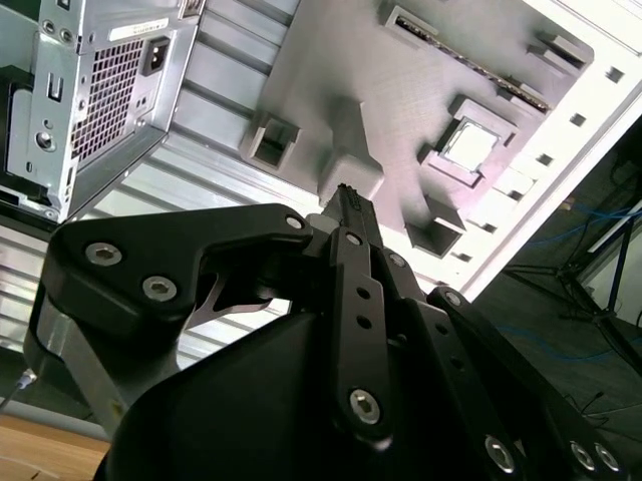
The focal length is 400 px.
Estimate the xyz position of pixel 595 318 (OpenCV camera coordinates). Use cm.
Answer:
(76.6, 22.5, 109.2)

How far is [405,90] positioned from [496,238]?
0.180 metres

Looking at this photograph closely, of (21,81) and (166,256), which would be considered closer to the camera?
(166,256)

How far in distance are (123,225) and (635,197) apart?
1.569 m

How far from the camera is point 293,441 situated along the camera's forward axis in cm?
6.2

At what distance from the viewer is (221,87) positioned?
327mm

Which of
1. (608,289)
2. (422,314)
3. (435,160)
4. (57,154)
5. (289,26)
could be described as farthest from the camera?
(608,289)

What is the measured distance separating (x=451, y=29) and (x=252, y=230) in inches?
10.58

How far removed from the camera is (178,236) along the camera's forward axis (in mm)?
91

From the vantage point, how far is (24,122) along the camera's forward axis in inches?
6.87

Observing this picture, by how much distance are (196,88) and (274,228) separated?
264 mm

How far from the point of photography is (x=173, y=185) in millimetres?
376

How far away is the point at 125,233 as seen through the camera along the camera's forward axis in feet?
0.276

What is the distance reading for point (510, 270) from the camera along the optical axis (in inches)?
54.39

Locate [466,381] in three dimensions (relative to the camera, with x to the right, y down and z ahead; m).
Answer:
(0.030, 0.029, 0.081)

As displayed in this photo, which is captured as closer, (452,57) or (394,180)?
(452,57)

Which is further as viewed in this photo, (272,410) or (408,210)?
(408,210)

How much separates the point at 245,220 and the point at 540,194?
1.144ft

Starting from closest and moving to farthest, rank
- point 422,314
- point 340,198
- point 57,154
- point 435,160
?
point 422,314
point 340,198
point 57,154
point 435,160

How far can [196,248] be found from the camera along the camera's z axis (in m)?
0.090

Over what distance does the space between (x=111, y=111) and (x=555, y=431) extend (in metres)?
0.272

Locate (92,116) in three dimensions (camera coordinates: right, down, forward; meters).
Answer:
(-0.130, -0.069, 0.226)

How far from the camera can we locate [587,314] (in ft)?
3.664
